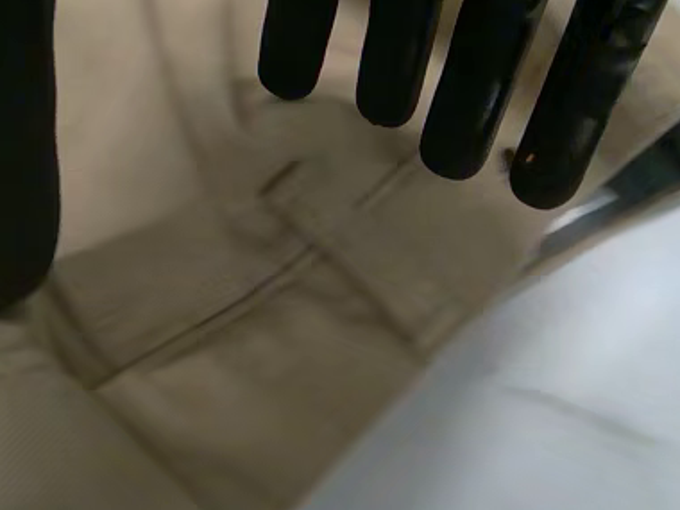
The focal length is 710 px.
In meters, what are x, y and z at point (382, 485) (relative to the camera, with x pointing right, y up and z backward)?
(0.009, -0.048, -0.149)

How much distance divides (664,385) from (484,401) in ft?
0.20

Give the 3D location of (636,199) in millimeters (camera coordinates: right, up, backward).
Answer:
(106, 20, -257)

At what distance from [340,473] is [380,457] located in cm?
1.0

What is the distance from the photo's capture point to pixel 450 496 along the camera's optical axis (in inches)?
6.02

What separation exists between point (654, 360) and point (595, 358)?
21 millimetres

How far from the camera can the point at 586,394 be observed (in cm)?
18.6

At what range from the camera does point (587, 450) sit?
0.572 feet

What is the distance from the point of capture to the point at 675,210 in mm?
263

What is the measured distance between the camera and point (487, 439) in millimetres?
166

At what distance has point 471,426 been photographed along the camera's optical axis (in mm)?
167

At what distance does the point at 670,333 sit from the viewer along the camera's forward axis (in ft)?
0.70

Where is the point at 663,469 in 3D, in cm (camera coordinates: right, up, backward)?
(8.0, -5.3, -17.8)

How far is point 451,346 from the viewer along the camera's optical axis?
18.1 cm

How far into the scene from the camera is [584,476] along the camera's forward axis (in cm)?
16.9
